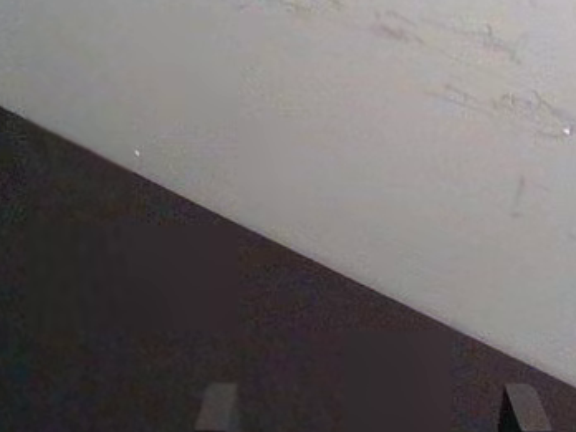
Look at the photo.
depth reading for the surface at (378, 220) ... 43.8 cm
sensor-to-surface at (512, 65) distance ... 36.9 cm
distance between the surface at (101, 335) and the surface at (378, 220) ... 19.2 cm
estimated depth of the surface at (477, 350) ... 41.4 cm
